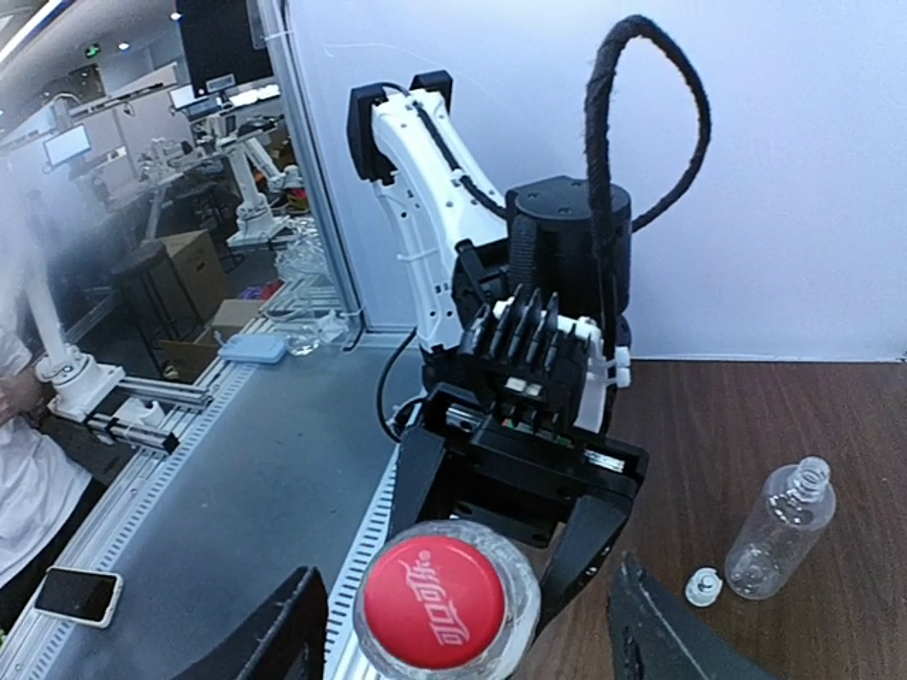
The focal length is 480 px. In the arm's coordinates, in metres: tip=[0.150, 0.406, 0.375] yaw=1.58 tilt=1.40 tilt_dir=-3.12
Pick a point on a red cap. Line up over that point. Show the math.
Red cap: at (432, 595)
Going straight down, the gripper lands at: (468, 595)
Offset right in the image ≈ -0.006 m
Offset up in the image ≈ -0.004 m
Image right, in the arm's axes = (cos(yaw), sin(yaw)) = (cos(1.58), sin(1.58)) = (-0.009, 1.000)
Image up, in the arm's axes = (-sin(yaw), cos(yaw)) = (-1.000, -0.009)
Move = offset right × image right + offset up × image up = -0.006 × (-0.009, 1.000) + (-0.004) × (-1.000, -0.009) = (0.004, -0.006) m
Goal = tip + move = (0.150, 0.406) + (0.004, -0.006) = (0.154, 0.400) m
Length of the move = √(0.004² + (-0.006)²) = 0.007 m
Lined up already (within 0.02 m)? 0.007 < 0.02, so yes
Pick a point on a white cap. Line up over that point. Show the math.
White cap: at (703, 588)
Going straight down, the gripper lands at: (468, 595)
Offset right in the image ≈ 0.186 m
Offset up in the image ≈ 0.133 m
Image right, in the arm's axes = (cos(yaw), sin(yaw)) = (cos(1.58), sin(1.58)) = (-0.009, 1.000)
Image up, in the arm's axes = (-sin(yaw), cos(yaw)) = (-1.000, -0.009)
Move = offset right × image right + offset up × image up = 0.186 × (-0.009, 1.000) + 0.133 × (-1.000, -0.009) = (-0.135, 0.185) m
Goal = tip + move = (0.150, 0.406) + (-0.135, 0.185) = (0.015, 0.591) m
Length of the move = √((-0.135)² + 0.185²) = 0.229 m
Lined up already (within 0.02 m)? 0.229 ≥ 0.02, so no
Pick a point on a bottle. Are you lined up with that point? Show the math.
Bottle: at (791, 513)
Going straight down, the gripper lands at: (468, 595)
Offset right in the image ≈ 0.232 m
Offset up in the image ≈ 0.125 m
Image right, in the arm's axes = (cos(yaw), sin(yaw)) = (cos(1.58), sin(1.58)) = (-0.009, 1.000)
Image up, in the arm's axes = (-sin(yaw), cos(yaw)) = (-1.000, -0.009)
Move = offset right × image right + offset up × image up = 0.232 × (-0.009, 1.000) + 0.125 × (-1.000, -0.009) = (-0.127, 0.231) m
Goal = tip + move = (0.150, 0.406) + (-0.127, 0.231) = (0.023, 0.637) m
Length of the move = √((-0.127)² + 0.231²) = 0.264 m
Lined up (within 0.02 m)? 0.264 ≥ 0.02, so no
